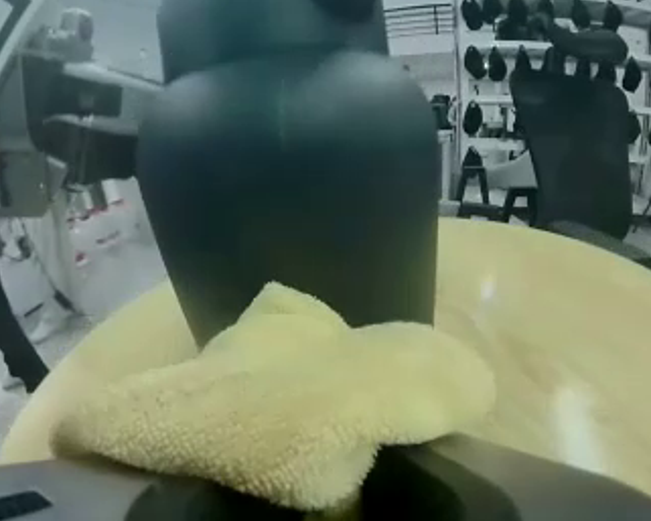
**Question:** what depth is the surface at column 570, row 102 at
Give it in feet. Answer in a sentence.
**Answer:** From the lens, the surface at column 570, row 102 is about 2.3 ft away.

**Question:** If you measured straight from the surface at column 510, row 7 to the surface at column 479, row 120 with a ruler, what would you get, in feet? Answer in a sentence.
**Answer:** Measured in 3D, the distance from the surface at column 510, row 7 to the surface at column 479, row 120 is 3.0 ft.

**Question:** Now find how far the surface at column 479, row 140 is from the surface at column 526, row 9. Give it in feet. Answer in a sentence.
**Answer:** The segment joining the surface at column 526, row 9 and the surface at column 479, row 140 has a length of 3.6 ft.

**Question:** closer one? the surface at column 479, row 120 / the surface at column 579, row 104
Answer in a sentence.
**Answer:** From the camera's viewpoint, the closer of the surface at column 479, row 120 and the surface at column 579, row 104 is the surface at column 579, row 104.

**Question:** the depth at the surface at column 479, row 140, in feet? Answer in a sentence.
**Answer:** Looking through the camera, the surface at column 479, row 140 is about 7.3 ft away.

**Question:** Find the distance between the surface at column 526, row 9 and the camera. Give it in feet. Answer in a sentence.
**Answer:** Seen from the camera, the surface at column 526, row 9 lies at a depth of 5.3 ft.

